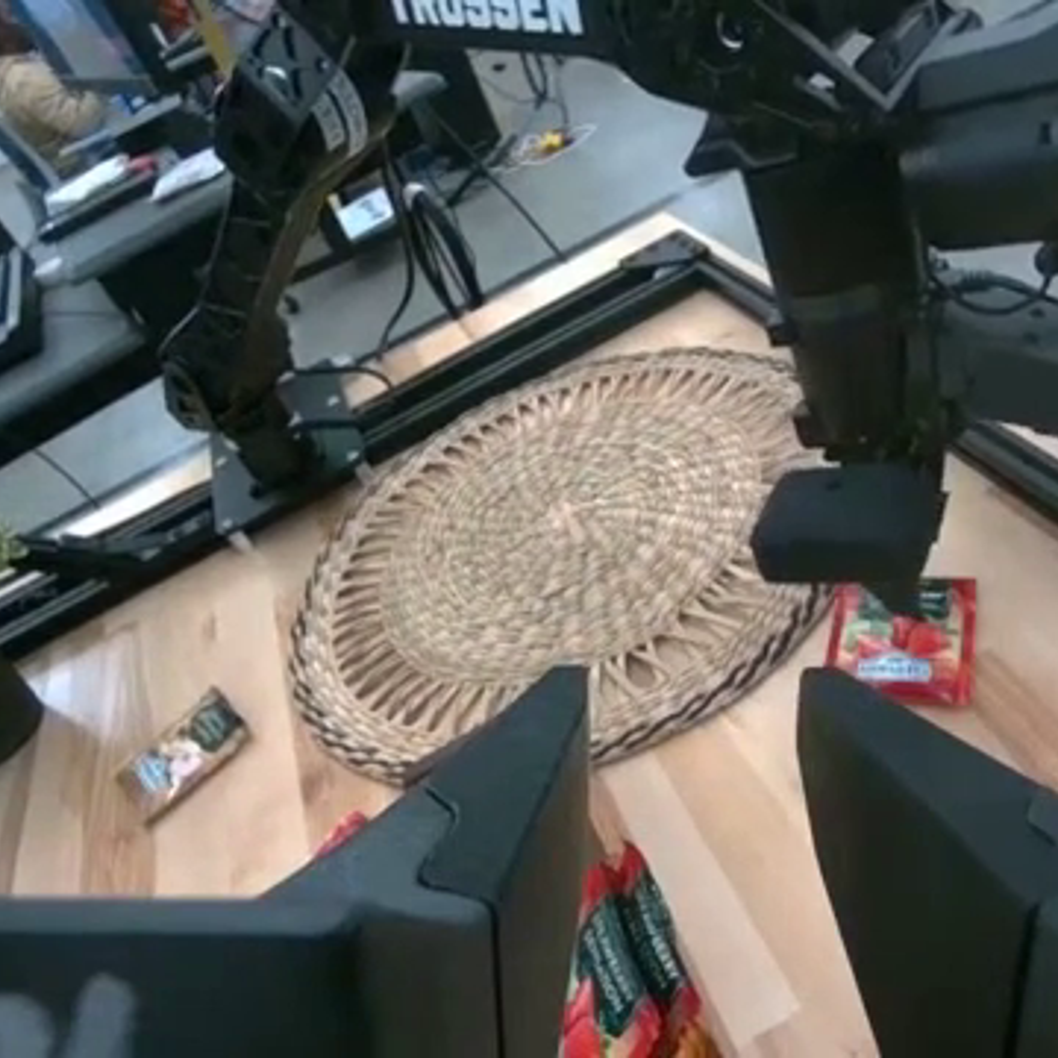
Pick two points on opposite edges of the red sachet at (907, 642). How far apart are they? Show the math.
Actual size ≈ 6.2 cm
Opposite edges: (830, 642), (971, 642)
Apparent size = 971 − 830 = 141 px
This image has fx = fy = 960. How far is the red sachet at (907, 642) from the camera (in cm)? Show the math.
Depth = focal length × actual size ÷ apparent size = 960 × 6.2 ÷ 141 = 42.2 cm
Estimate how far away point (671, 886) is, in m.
0.397
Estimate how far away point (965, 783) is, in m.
0.076
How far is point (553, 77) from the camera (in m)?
4.350
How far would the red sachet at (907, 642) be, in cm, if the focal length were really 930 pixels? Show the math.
Depth = focal length × actual size ÷ apparent size = 930 × 6.2 ÷ 141 = 40.9 cm
